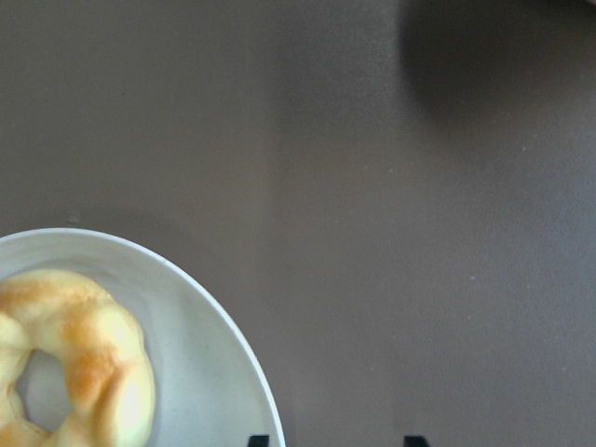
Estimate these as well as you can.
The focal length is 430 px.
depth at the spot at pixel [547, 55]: 7.1 inches
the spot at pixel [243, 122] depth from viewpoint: 8.0 inches
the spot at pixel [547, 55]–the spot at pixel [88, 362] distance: 9.0 inches
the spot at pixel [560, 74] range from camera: 7.1 inches
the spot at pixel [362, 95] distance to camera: 7.6 inches
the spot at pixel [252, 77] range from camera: 8.0 inches
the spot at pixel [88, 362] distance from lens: 6.9 inches
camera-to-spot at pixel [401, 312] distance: 7.1 inches
